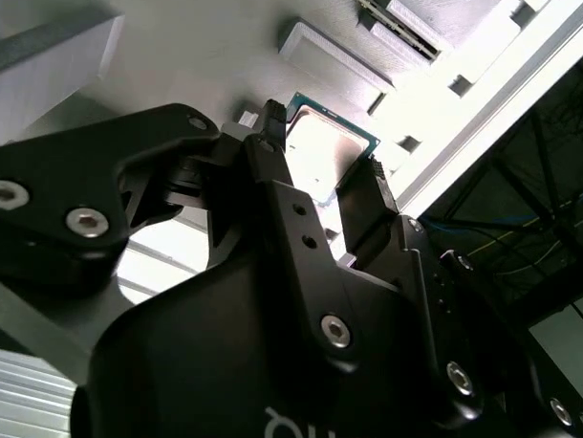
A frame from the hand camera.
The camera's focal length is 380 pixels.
- How far away does the spot at (295, 67) sit from the point where this was shot?
- 18.6 cm
- Estimate the camera's range to the spot at (235, 34).
- 17.7 cm
- So how much further back is the spot at (335, 208) than the spot at (340, 388), then?
- 18.0 cm
- Looking at this photo, what's the depth of the spot at (89, 73)?
- 17.0 cm
- Let me know the depth of the spot at (423, 52).
- 16.2 cm
